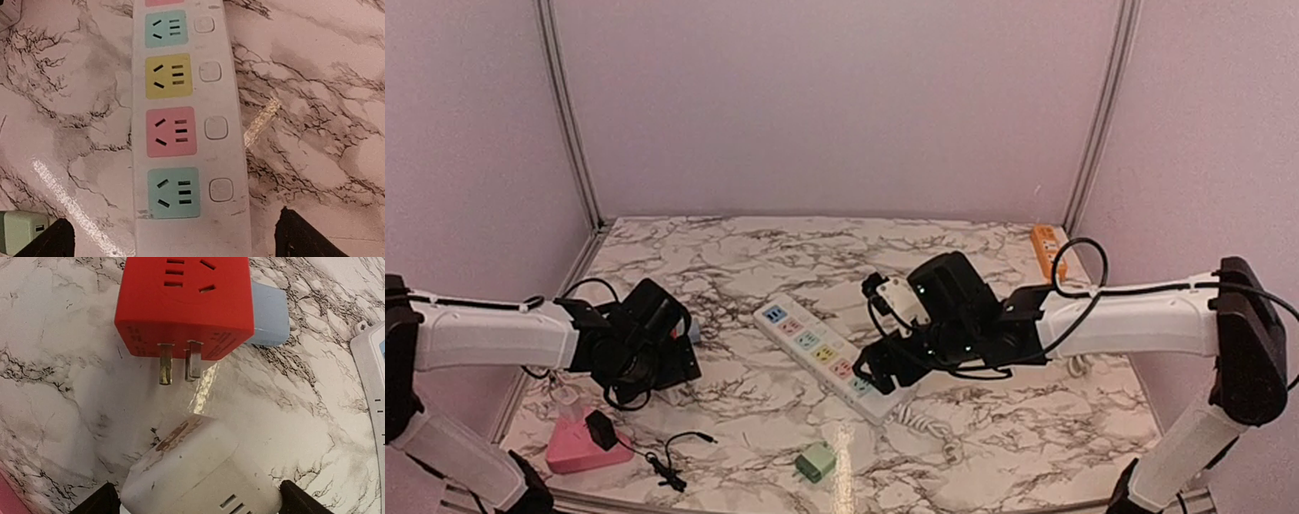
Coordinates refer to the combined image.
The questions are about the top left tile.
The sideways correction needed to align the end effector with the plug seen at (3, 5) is 0.191 meters to the left.
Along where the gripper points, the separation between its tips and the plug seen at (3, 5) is 0.205 meters.
